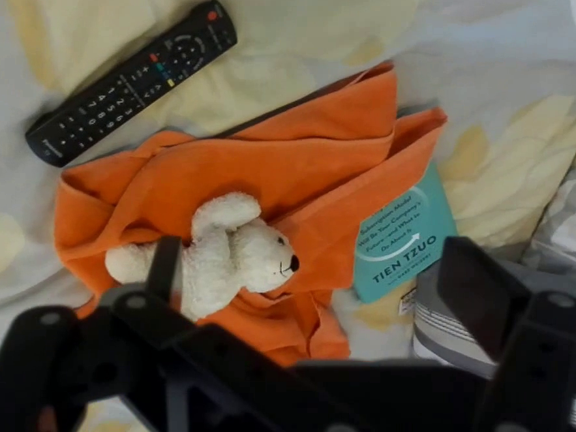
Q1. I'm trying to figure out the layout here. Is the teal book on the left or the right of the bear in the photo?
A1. right

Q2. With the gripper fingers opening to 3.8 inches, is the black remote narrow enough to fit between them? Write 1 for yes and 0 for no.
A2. 1

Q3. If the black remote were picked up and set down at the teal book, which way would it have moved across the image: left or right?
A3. right

